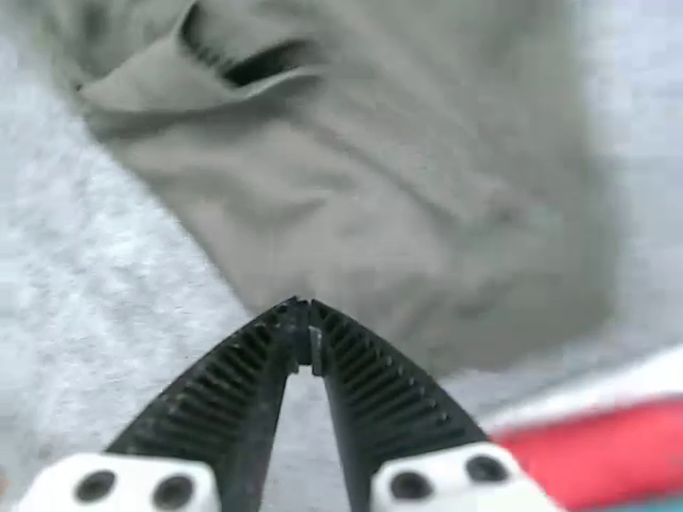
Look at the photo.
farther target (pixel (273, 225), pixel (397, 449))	pixel (273, 225)
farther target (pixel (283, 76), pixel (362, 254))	pixel (362, 254)
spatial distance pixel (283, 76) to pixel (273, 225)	0.050 m
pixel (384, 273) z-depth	0.179 m
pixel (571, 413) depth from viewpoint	0.185 m
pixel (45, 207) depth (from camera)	0.170 m
